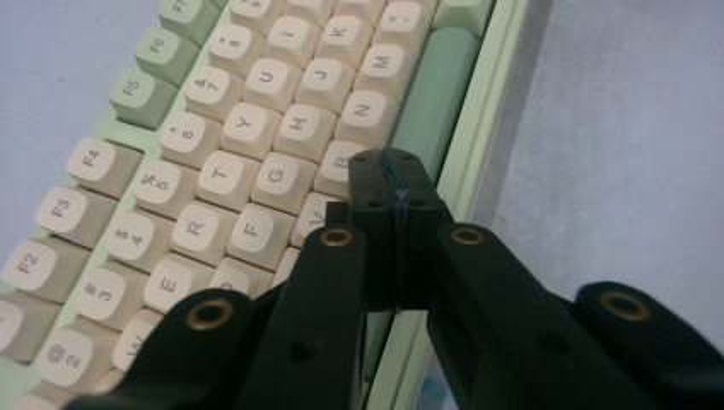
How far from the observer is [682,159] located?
120 millimetres

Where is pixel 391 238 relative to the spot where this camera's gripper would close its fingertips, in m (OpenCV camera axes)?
(0.002, 0.012, -0.023)

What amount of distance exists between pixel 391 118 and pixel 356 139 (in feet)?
0.045

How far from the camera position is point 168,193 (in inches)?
4.66

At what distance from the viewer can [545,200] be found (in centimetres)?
12.5

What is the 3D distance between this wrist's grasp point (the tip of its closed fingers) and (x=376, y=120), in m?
0.023

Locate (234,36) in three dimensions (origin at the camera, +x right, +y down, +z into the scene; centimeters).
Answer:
(-4.6, -6.1, 13.4)

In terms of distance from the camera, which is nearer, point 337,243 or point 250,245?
point 337,243

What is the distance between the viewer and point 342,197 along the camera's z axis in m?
0.107

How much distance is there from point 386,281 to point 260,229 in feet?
0.146

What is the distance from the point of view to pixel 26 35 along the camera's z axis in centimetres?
22.1

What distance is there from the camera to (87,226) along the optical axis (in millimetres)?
121

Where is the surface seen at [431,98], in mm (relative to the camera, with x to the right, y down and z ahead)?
(22, -34, 117)

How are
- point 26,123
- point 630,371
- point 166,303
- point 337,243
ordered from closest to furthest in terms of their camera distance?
point 630,371 → point 337,243 → point 166,303 → point 26,123

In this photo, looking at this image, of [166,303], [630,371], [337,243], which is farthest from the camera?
[166,303]

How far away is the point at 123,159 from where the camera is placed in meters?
0.127

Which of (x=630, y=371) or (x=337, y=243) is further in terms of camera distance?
(x=337, y=243)

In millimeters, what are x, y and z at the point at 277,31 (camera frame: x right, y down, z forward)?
(-31, -63, 134)

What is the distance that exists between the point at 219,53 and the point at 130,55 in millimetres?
101

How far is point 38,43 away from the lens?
0.217 meters

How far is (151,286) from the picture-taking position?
11.1cm

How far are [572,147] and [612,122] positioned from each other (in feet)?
0.055

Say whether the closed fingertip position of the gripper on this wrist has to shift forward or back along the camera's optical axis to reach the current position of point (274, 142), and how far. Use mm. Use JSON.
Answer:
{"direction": "forward", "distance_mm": 18}

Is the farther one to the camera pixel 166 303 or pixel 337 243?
pixel 166 303

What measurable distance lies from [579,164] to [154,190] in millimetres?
142

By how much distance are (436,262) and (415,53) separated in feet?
0.257

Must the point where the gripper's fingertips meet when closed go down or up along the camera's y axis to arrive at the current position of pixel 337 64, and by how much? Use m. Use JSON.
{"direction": "up", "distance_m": 0.043}
